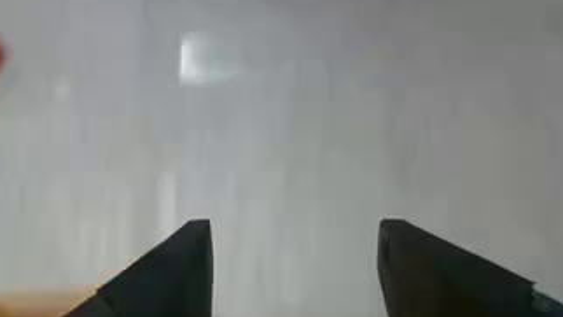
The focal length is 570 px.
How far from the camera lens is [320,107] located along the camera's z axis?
0.376 metres

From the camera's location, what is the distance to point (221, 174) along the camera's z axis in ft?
1.191

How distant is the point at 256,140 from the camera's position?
0.370 metres

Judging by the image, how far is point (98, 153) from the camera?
370mm

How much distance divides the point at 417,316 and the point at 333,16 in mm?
334

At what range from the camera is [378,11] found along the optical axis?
40.0cm

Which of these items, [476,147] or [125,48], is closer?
[476,147]

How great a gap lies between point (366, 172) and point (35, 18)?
265 mm

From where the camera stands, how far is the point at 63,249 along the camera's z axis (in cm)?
34.9

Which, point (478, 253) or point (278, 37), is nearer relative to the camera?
point (478, 253)

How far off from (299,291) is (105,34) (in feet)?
0.743

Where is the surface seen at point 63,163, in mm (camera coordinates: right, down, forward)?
(-146, 3, 368)

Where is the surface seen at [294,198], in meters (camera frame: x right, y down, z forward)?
(0.007, 0.025, 0.356)

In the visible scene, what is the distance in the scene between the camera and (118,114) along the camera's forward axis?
0.379m

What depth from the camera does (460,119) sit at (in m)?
0.370

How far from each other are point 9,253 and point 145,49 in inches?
6.46

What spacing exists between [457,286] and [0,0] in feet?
1.419

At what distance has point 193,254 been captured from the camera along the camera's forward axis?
0.288ft

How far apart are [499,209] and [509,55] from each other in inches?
4.19

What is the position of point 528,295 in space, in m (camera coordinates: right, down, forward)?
(0.032, 0.018, 0.077)

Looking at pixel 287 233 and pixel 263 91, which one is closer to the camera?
pixel 287 233
